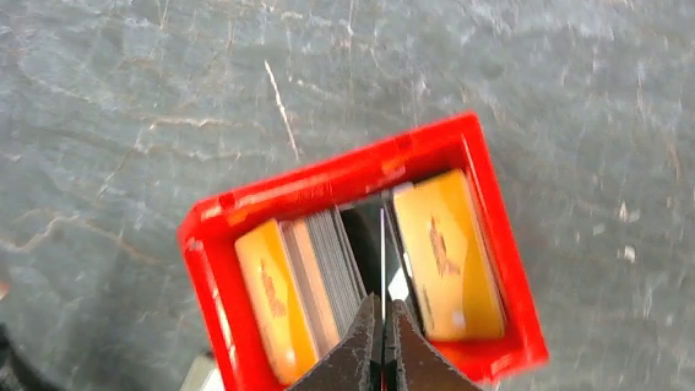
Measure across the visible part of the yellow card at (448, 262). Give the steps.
Actual size ≈ 8.7 cm
Opposite edges: (428, 180), (468, 338)
Size in the image = √((468 − 428)² + (338 − 180)²) = 163 px
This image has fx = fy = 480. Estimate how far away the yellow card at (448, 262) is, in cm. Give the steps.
Distance from the camera = focal length × actual size ÷ size in the image = 480 × 8.7 ÷ 163 = 25.6 cm
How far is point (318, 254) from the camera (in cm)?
26.4
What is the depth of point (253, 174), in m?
0.309
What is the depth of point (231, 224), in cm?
25.6
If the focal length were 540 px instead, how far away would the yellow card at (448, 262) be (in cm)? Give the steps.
Distance from the camera = focal length × actual size ÷ size in the image = 540 × 8.7 ÷ 163 = 28.8 cm
